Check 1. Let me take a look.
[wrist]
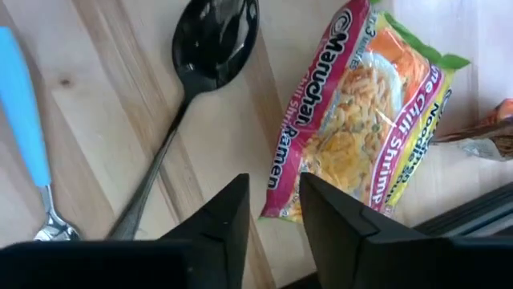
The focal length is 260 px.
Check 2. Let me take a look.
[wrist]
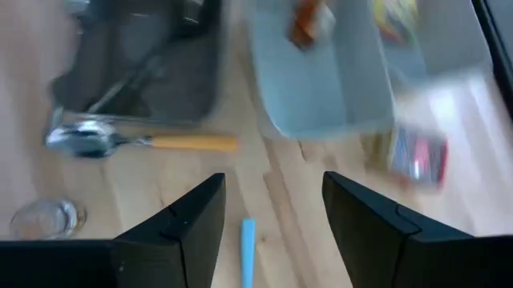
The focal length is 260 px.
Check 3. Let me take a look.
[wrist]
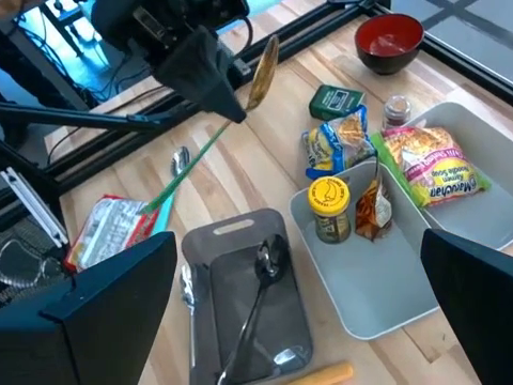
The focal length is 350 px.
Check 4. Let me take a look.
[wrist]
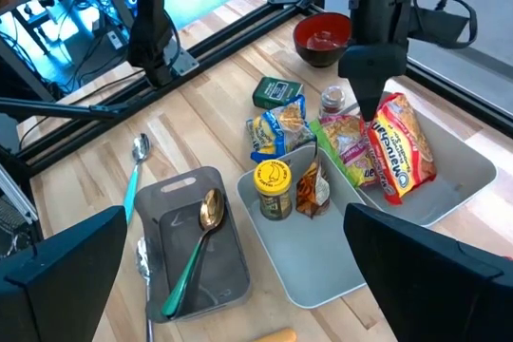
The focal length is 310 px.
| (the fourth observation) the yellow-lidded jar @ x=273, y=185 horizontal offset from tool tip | right 0.064 meters |
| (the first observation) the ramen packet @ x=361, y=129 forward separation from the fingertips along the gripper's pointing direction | 0.040 meters |
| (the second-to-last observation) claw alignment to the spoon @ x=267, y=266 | left 0.021 meters and down 0.208 meters |
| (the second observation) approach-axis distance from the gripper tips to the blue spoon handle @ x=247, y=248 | 0.137 meters |
